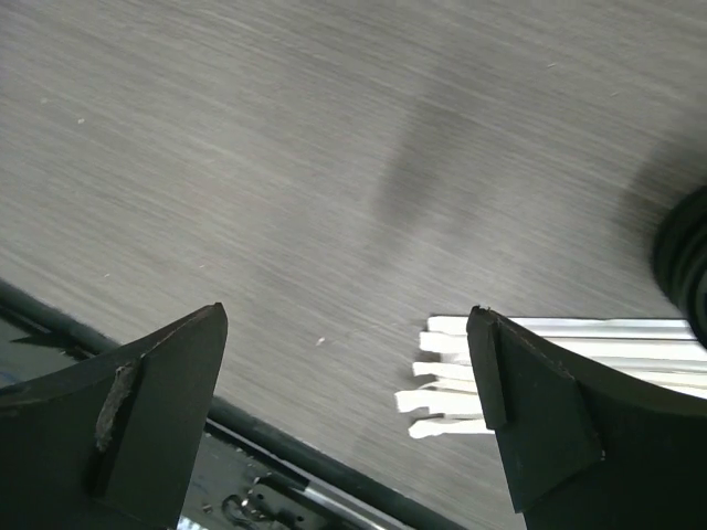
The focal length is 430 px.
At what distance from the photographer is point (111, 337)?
0.385 meters

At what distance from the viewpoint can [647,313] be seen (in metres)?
0.276

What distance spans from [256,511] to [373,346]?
0.208 m

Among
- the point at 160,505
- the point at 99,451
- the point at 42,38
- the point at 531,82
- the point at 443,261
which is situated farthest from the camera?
the point at 42,38

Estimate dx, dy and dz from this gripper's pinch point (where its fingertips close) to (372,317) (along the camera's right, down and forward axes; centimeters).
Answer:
(1.6, 2.1, 17.2)

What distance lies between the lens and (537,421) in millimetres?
97

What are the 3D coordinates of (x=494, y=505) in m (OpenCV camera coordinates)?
(0.111, 0.191, 0.341)

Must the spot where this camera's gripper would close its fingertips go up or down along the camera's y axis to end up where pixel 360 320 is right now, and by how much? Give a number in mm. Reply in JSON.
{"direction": "down", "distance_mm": 24}

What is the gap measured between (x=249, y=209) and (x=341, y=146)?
8.4 centimetres

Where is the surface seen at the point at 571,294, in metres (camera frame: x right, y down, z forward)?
(0.143, 0.020, 0.284)

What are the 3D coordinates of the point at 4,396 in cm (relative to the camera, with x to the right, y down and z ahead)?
(-5.6, 2.1, 6.8)

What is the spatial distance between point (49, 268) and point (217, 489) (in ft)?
0.825

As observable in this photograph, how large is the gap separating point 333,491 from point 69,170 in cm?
34.9

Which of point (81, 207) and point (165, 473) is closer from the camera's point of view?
point (165, 473)

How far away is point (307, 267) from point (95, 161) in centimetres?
19.0

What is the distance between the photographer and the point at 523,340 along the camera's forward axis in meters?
0.109

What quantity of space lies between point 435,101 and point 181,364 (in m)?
0.226

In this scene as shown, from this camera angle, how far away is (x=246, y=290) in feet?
1.113

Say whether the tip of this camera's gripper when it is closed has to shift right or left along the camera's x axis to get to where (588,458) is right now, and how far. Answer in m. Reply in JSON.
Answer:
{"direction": "right", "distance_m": 0.044}

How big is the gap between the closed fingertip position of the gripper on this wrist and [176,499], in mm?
72

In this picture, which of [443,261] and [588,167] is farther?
[443,261]

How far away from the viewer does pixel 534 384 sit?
0.099 meters

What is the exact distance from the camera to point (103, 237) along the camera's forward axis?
0.357m

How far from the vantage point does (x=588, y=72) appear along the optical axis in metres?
0.248

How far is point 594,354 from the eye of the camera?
0.284m

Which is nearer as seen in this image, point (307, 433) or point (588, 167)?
point (588, 167)

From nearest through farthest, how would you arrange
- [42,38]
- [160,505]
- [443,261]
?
[160,505] < [443,261] < [42,38]
